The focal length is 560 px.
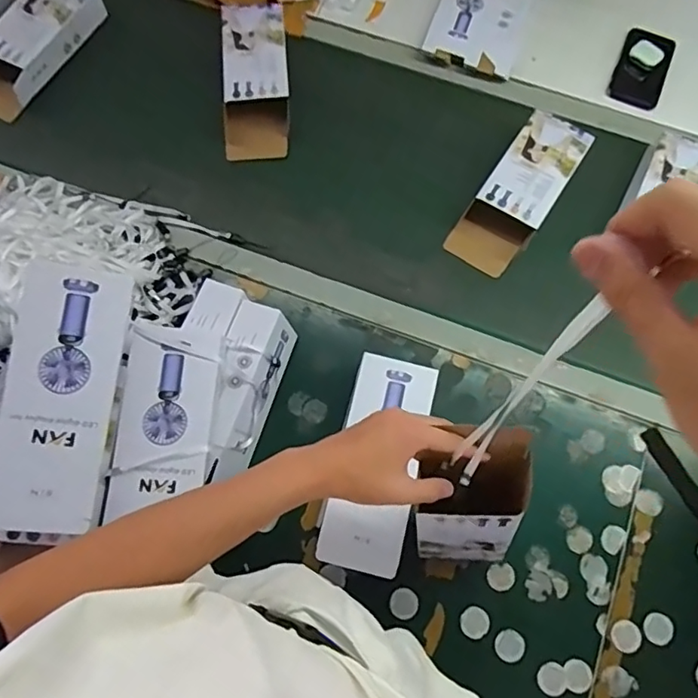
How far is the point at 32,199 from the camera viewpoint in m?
0.767

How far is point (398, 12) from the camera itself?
94.4 cm

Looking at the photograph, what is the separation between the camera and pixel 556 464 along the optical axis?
719 millimetres

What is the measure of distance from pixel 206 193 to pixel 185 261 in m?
0.118

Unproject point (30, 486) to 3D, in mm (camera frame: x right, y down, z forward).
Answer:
(-293, 126, 518)

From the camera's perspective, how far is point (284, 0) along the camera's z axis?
94.3cm

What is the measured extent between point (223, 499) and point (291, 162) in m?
0.594

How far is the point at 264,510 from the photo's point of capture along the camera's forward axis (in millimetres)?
416

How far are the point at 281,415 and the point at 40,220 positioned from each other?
40.7 centimetres

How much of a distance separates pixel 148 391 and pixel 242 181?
39.1cm

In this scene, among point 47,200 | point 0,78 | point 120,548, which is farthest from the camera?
point 0,78

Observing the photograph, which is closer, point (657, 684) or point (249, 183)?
point (657, 684)

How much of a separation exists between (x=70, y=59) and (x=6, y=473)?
710 mm

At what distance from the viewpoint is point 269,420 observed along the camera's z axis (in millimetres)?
733

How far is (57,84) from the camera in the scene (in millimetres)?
906

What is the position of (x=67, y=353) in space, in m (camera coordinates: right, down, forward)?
(-0.271, 0.005, 0.542)

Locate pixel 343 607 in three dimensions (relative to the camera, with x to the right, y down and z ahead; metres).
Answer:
(-0.005, 0.210, 0.457)

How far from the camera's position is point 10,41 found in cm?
85.9

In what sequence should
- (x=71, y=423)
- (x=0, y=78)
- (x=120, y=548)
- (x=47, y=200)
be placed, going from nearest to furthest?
(x=120, y=548), (x=71, y=423), (x=47, y=200), (x=0, y=78)

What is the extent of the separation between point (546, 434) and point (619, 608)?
0.219 m

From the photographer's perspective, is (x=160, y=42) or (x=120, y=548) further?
(x=160, y=42)

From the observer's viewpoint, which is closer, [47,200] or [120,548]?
[120,548]

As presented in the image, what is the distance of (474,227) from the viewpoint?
80.8 cm
